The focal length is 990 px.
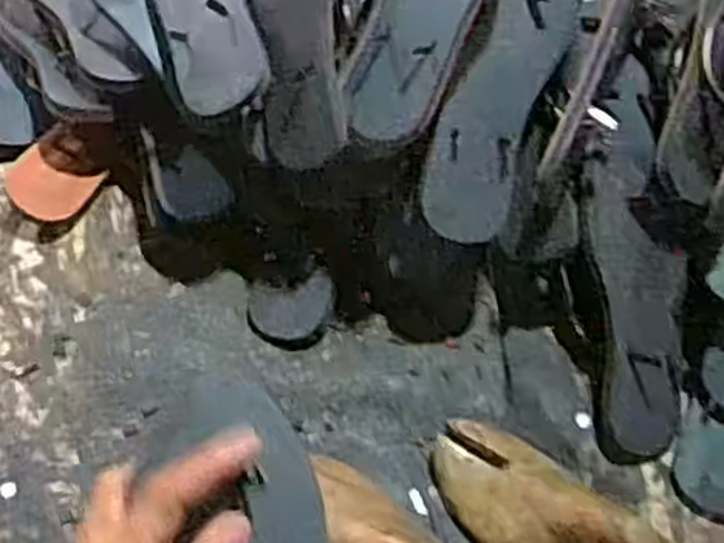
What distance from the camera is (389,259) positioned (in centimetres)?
85.3

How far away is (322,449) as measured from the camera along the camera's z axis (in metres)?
0.80

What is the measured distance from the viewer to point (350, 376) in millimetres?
833

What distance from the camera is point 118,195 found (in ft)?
2.94

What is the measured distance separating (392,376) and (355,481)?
107 millimetres

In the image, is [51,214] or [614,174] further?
[51,214]

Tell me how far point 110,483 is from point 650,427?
1.554 feet

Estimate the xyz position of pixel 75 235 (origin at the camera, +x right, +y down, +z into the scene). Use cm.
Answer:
(-26.0, -3.2, 87.4)

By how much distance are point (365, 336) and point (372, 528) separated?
0.629ft

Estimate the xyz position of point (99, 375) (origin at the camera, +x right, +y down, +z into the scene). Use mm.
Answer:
(-217, 85, 812)

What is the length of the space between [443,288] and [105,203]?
12.44 inches

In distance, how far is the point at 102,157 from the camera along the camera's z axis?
0.90 meters

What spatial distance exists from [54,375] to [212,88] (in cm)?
27.5

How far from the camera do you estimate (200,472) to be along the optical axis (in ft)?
1.47

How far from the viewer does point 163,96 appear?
817mm

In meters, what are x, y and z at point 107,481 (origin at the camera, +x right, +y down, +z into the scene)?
(-0.124, 0.102, 0.481)

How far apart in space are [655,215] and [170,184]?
394 millimetres

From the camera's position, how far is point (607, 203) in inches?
31.13

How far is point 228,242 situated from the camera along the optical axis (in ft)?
2.80
